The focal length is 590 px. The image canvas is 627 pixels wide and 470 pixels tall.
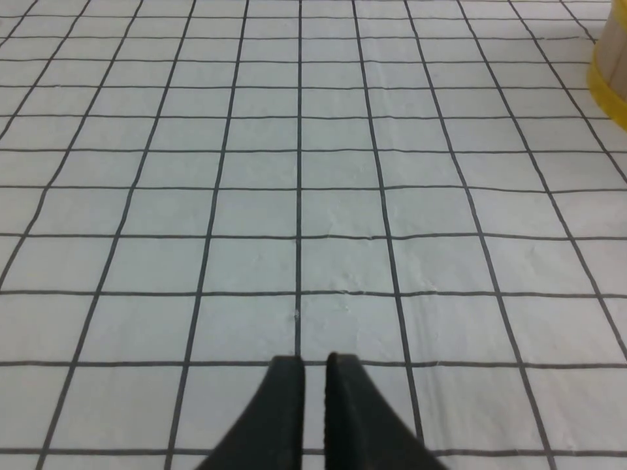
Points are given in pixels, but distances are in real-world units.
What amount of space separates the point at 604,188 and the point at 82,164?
0.318m

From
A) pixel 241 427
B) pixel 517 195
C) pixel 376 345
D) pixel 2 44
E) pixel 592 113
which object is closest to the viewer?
pixel 241 427

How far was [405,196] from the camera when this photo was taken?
13.82 inches

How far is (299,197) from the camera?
0.349 m

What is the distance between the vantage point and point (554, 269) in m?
0.308

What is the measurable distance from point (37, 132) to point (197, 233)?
158mm

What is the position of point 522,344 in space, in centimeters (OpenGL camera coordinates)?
(9.5, -5.0, -27.2)

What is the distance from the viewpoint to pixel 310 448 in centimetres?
23.4

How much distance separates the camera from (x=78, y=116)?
41.0 cm

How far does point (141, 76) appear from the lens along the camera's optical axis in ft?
1.493

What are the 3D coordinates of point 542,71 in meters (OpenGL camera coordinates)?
(0.177, 0.127, -0.468)

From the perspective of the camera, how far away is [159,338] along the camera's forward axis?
0.270 meters

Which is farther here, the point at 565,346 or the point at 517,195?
the point at 517,195

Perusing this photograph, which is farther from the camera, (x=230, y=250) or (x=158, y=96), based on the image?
(x=158, y=96)

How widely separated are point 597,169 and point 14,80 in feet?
1.371

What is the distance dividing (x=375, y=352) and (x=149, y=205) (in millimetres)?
160

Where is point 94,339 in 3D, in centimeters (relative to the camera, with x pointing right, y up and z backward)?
(-10.1, -4.8, -26.8)

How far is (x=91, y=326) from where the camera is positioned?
0.274m

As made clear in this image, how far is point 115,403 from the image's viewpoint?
0.801 feet

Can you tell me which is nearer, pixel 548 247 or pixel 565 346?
pixel 565 346

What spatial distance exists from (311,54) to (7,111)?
236 mm

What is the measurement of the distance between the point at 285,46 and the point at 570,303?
32.0 centimetres

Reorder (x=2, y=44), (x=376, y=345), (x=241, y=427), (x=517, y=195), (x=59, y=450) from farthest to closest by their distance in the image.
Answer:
(x=2, y=44), (x=517, y=195), (x=376, y=345), (x=59, y=450), (x=241, y=427)
